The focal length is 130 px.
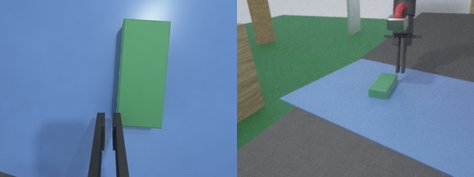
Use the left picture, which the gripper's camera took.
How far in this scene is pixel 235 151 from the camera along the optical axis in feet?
0.51

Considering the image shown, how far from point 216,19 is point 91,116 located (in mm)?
163

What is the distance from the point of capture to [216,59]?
14.3 centimetres

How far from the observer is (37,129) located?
0.14 metres

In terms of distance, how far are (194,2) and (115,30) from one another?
0.280ft

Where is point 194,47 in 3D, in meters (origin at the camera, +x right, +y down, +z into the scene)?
(0.077, -0.043, 0.141)

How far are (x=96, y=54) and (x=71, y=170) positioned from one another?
0.13 metres

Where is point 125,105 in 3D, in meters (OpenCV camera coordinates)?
(0.006, 0.015, 0.123)

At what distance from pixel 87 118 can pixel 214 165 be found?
14.6 cm

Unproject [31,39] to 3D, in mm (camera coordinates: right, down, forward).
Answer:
(-91, -52, 133)

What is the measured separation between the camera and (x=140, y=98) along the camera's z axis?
12.3cm

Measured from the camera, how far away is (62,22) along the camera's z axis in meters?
0.13

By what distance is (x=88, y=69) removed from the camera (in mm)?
139

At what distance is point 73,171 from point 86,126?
0.05 metres

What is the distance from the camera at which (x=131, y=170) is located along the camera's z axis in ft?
0.50

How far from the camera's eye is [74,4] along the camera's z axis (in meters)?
0.13

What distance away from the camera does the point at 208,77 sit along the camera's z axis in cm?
14.5
